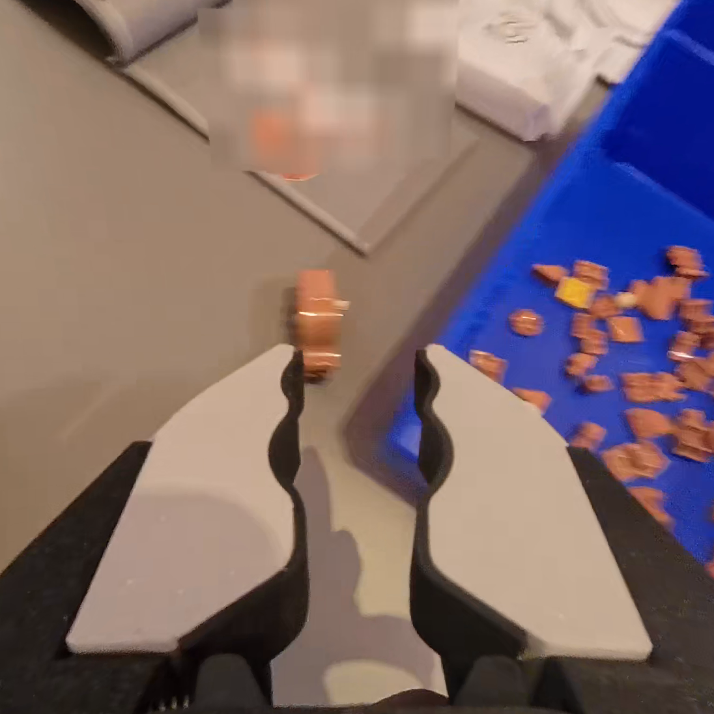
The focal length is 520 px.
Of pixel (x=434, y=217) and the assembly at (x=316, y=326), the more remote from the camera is pixel (x=434, y=217).
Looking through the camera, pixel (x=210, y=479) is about 84 millimetres away.
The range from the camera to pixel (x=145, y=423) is 248 millimetres.
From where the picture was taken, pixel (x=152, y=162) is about 307 millimetres away.
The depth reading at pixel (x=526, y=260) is 321 millimetres.
